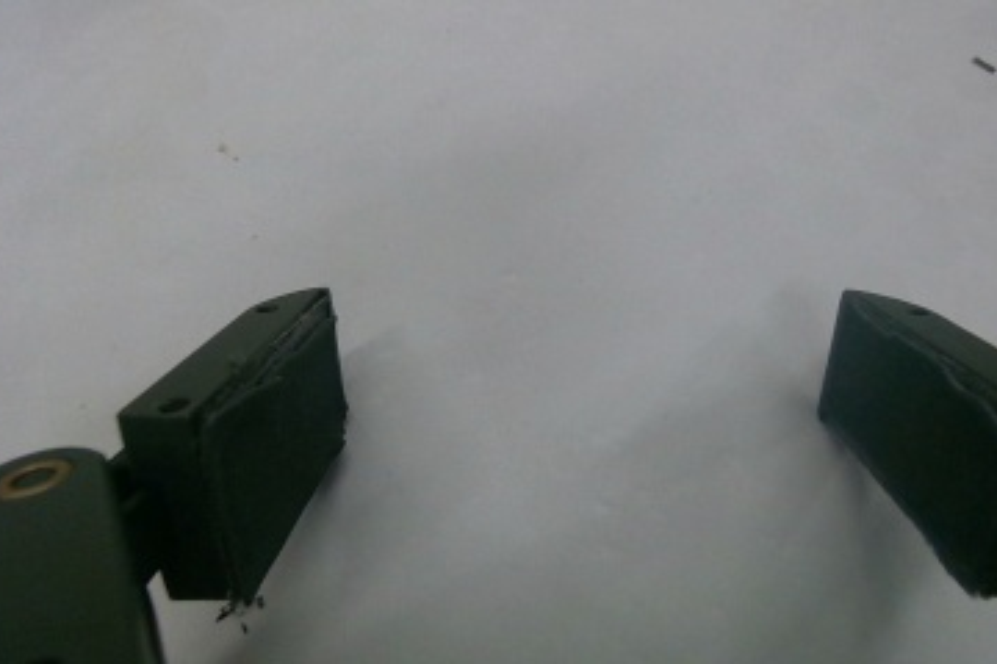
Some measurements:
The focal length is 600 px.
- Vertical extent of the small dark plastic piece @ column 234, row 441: 1.4 inches
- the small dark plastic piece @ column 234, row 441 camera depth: 2.8 inches
